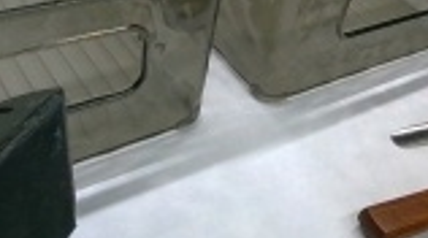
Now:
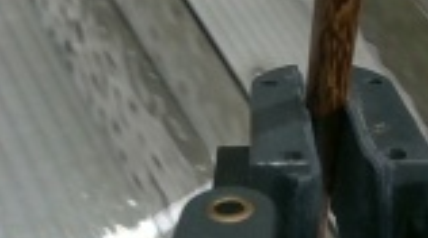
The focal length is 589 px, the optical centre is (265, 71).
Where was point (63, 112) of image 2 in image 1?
out of view
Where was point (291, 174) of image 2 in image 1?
on the gripper
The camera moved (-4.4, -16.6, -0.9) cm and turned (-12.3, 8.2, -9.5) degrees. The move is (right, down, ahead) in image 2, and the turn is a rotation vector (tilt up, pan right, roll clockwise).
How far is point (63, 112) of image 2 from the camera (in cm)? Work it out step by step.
Same point in image 1: out of view, so can't triangulate
Estimated depth ≈ 29.8 cm
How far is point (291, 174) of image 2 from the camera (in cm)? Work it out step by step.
Same point in image 1: it moves with the camera, so can't triangulate
Estimated depth ≈ 7.7 cm
